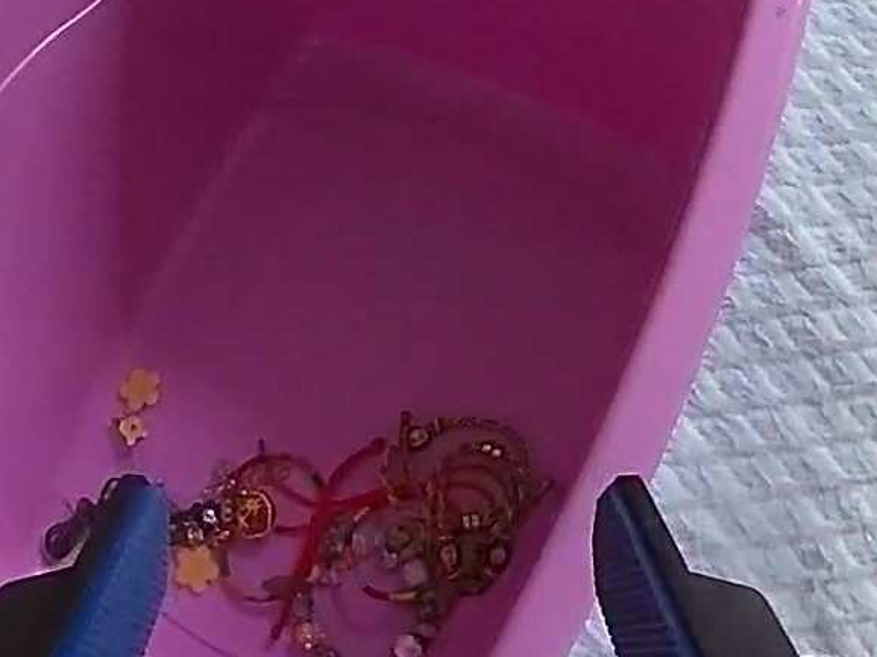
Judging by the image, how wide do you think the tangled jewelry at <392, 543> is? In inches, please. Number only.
4.3
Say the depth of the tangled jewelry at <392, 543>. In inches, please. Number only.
14.5
